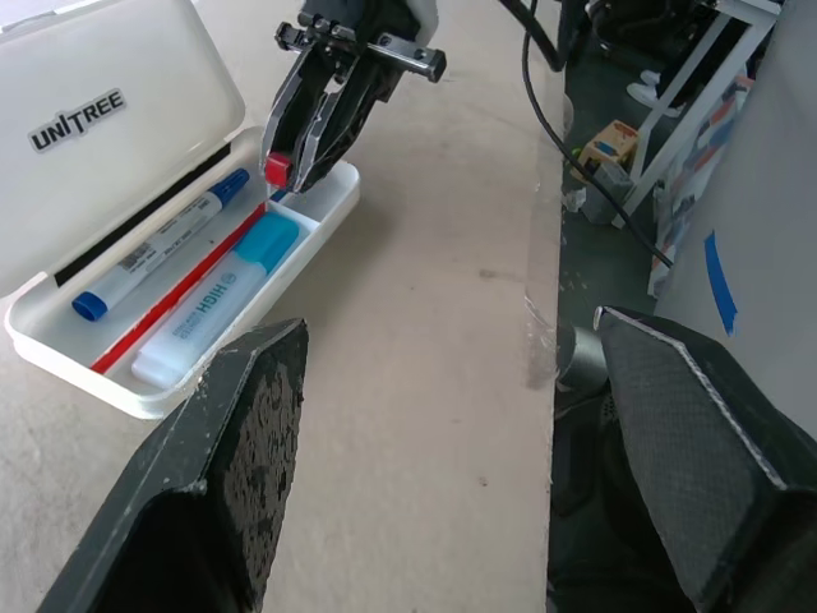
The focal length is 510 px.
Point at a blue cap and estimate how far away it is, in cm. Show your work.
Position in the image: (268, 242)
Opposite edges: (252, 228), (285, 254)
Span in the image = √((285 − 252)² + (254 − 228)²) = 42 px
Physical span ≈ 2.4 cm
Depth = focal length × physical span ÷ span in the image = 510 × 2.4 ÷ 42 = 29.1 cm
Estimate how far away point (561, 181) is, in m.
0.396
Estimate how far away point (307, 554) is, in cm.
18.9
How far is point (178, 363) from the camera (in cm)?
21.8
